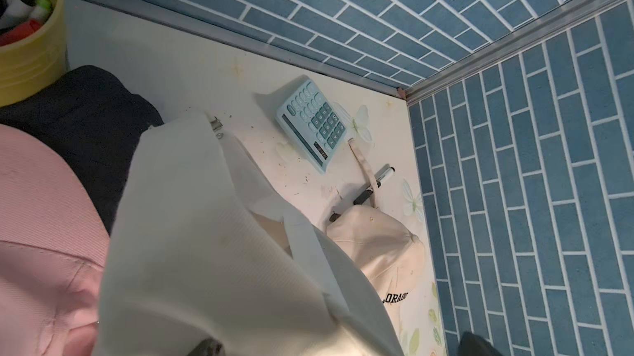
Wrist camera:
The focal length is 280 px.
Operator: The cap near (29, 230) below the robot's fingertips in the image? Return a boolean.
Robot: False.
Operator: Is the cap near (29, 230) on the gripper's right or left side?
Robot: Left.
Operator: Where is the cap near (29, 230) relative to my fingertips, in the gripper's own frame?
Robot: 22.3 cm left, 2.8 cm down and 10.1 cm forward.
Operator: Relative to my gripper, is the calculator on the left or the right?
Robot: Left.
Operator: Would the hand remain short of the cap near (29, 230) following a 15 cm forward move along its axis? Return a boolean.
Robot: False
